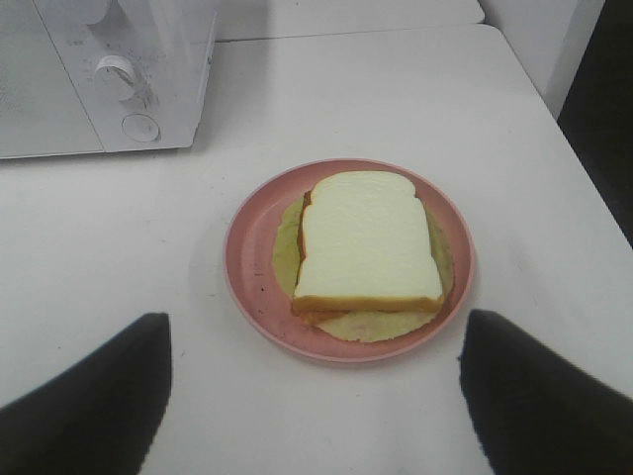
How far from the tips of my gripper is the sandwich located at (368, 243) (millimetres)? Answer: About 272 mm from the sandwich located at (368, 243).
